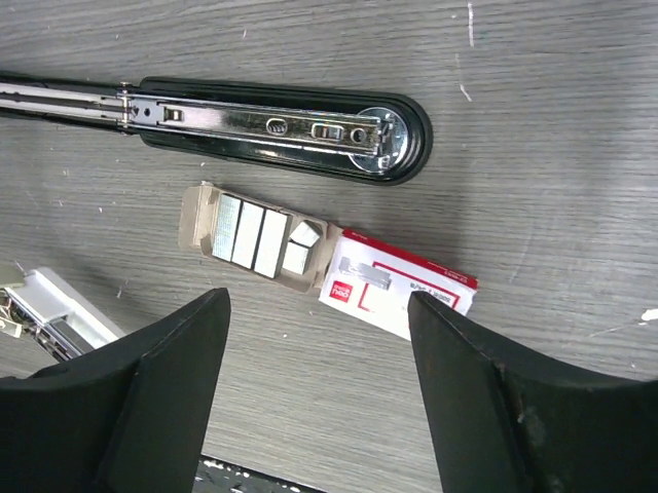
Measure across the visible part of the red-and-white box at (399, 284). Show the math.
Real span ≈ 4.1 cm
Endpoints: (382, 328), (412, 254)
Apparent span = sqrt((412 - 382)^2 + (328 - 254)^2) = 80 px
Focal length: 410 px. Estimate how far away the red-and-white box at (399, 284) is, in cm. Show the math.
Distance = focal length * real span / apparent span = 410 * 4.1 / 80 = 21.0 cm
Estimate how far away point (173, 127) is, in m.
0.193
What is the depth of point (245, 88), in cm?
19.9
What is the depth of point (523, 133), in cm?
17.0
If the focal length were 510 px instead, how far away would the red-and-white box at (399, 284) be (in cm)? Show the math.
Distance = focal length * real span / apparent span = 510 * 4.1 / 80 = 26.1 cm
